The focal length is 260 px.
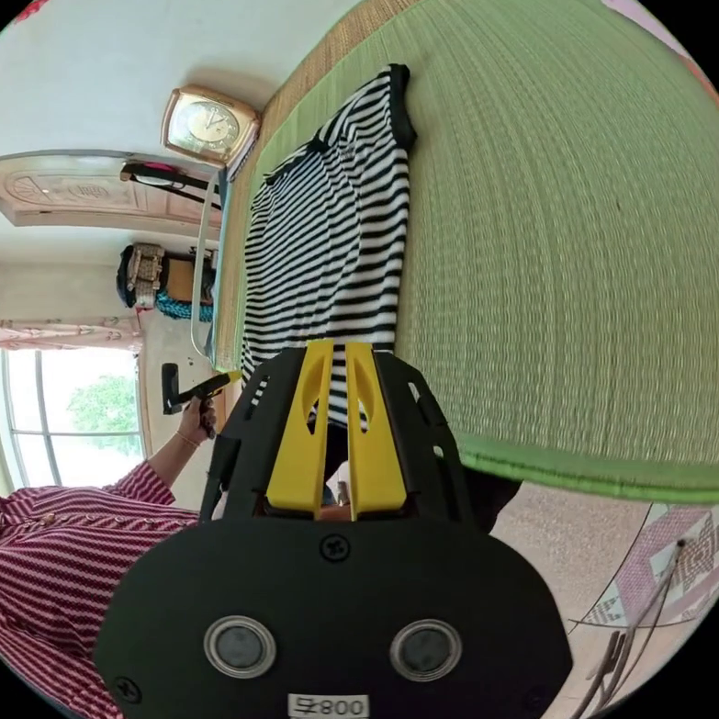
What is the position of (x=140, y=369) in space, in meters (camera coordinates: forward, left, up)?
(2.531, 2.773, -0.157)

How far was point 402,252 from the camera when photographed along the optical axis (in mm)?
288

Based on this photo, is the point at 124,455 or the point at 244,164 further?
the point at 124,455

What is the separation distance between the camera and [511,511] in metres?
0.717

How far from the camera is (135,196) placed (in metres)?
1.150

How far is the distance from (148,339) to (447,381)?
358.0 centimetres

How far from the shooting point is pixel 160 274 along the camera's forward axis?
1.982 metres

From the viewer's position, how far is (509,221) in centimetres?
19.7

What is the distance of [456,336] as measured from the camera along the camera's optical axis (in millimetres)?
240

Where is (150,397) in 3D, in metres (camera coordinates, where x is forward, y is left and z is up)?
(2.650, 2.729, -0.525)

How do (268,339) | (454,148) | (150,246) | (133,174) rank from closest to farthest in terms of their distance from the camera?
(454,148) → (268,339) → (133,174) → (150,246)

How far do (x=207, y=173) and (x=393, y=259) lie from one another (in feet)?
4.866

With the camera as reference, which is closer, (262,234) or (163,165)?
(262,234)

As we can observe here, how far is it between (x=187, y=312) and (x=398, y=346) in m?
2.951

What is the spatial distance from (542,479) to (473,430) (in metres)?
0.077

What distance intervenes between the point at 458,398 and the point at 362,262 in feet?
0.690

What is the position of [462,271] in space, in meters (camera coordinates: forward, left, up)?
(0.235, -0.103, 0.086)

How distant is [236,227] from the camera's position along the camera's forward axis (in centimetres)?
88.1

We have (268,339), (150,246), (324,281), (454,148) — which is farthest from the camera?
(150,246)

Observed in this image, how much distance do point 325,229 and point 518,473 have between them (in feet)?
1.461

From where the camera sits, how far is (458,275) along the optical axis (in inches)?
9.38

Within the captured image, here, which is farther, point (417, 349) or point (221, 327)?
point (221, 327)

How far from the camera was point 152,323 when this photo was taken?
8.357 ft
